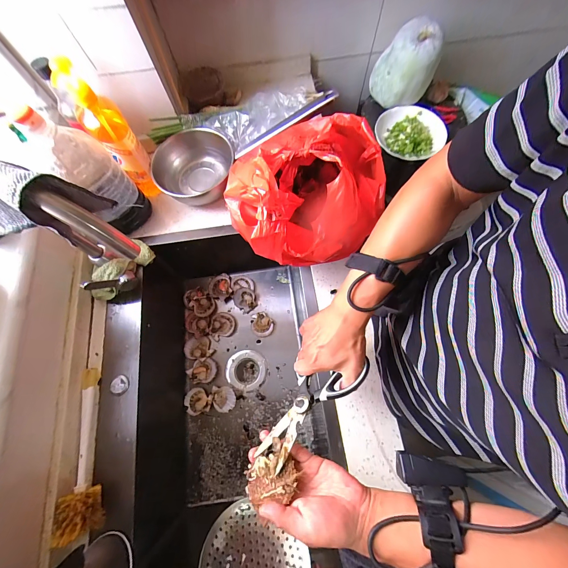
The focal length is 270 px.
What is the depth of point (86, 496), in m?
0.443
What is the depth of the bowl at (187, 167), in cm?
62.9
